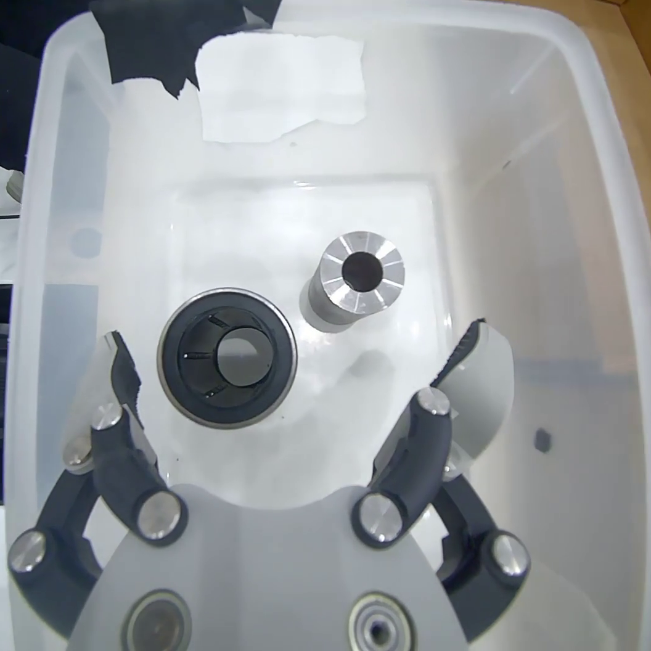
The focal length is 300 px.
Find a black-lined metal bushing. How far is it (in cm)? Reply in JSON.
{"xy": [195, 385], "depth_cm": 11.0}
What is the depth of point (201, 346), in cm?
11.7
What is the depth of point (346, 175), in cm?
18.4
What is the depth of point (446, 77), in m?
0.12
